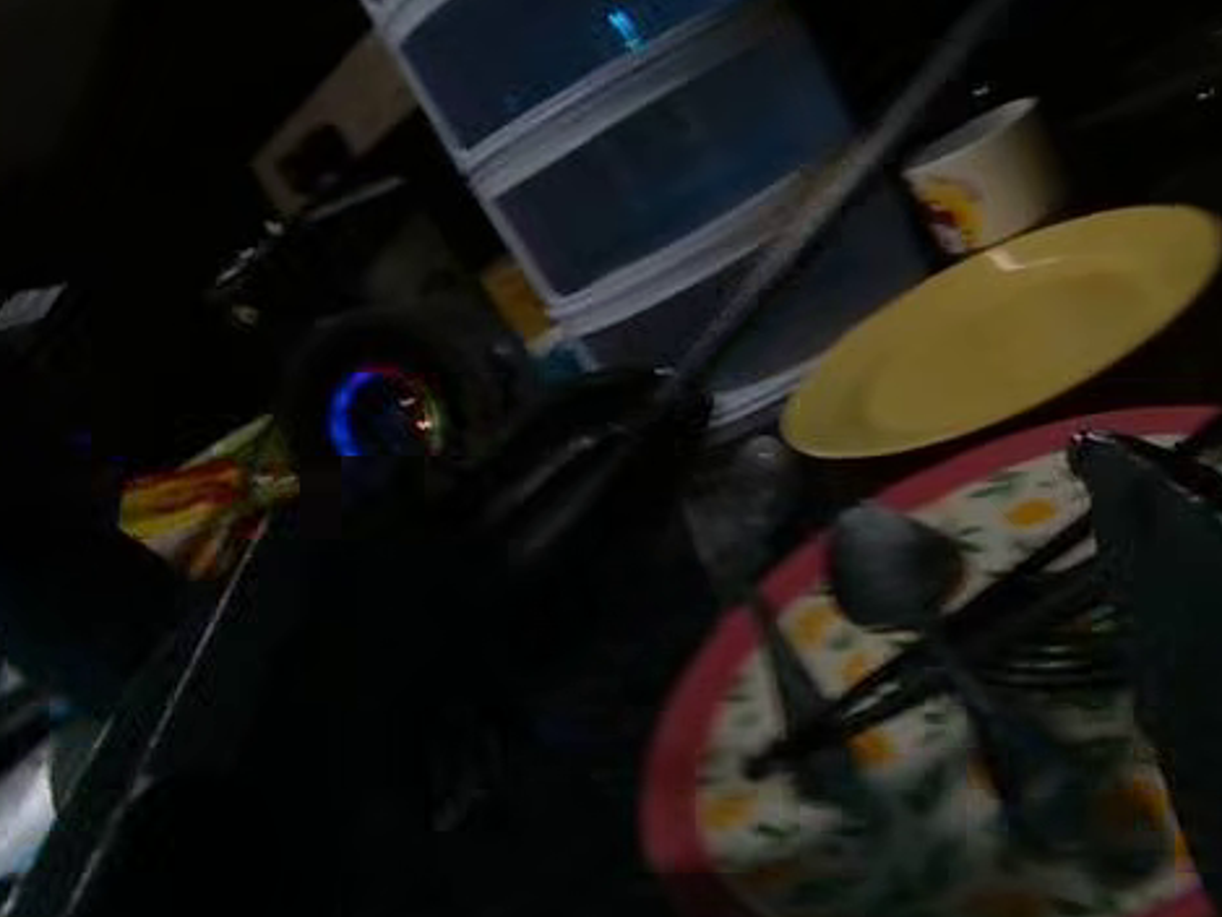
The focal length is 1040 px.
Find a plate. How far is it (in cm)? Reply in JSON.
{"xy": [1043, 311], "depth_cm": 50.0}
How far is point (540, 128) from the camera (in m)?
0.561
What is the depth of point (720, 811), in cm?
29.0
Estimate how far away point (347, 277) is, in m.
0.764
